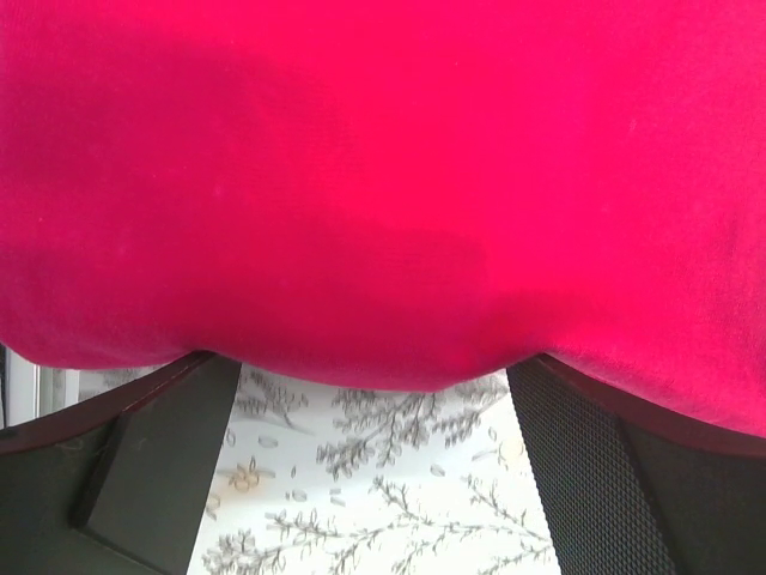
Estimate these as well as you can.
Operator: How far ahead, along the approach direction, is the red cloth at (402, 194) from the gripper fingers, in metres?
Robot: The red cloth at (402, 194): 0.020 m.
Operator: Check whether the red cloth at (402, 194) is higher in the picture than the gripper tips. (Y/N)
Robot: Y.
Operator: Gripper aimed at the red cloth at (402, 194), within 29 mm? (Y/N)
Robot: N
